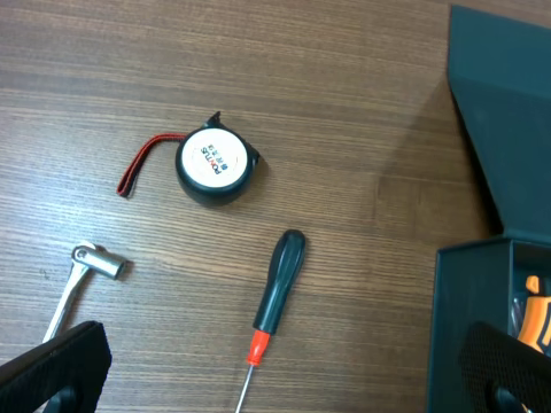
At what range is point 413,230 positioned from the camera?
0.993 feet

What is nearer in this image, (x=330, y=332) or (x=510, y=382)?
(x=510, y=382)

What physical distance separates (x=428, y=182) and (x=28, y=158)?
1.040ft

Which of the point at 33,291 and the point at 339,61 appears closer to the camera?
the point at 33,291

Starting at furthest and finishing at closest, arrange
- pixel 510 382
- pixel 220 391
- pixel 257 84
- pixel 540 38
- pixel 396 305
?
pixel 540 38 → pixel 257 84 → pixel 396 305 → pixel 220 391 → pixel 510 382

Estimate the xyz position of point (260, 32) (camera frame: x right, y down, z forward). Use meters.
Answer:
(-0.013, -0.152, 0.326)

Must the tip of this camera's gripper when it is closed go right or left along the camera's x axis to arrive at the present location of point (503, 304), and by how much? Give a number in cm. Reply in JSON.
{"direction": "right", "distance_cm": 13.6}

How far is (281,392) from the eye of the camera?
26.6 centimetres

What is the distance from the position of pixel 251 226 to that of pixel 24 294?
165 mm

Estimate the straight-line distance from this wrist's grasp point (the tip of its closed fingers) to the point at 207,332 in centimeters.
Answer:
19.0

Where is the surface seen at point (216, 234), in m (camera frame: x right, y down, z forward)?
(-0.045, 0.021, 0.284)

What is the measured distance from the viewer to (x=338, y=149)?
31.0cm

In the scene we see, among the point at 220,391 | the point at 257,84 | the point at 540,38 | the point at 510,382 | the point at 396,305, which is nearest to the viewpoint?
the point at 510,382

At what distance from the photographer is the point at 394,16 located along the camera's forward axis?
346 millimetres

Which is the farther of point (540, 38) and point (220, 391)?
point (540, 38)

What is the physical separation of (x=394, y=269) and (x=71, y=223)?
24.7 centimetres

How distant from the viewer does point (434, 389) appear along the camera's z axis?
0.271 m

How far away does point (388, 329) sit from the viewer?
0.283m

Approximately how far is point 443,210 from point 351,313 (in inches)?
4.64

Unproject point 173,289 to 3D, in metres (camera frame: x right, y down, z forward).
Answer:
(-0.074, 0.061, 0.273)

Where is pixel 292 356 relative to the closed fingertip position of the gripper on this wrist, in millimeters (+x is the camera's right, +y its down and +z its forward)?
(10, 76, 177)

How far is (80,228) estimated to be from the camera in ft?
0.902

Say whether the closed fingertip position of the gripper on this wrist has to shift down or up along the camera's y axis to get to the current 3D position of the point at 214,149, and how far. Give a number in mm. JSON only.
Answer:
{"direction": "up", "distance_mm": 73}

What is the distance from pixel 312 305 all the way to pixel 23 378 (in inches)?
9.06

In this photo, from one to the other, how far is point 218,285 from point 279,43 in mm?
212

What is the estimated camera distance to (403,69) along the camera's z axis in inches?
13.17

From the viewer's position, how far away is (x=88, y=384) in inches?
3.46
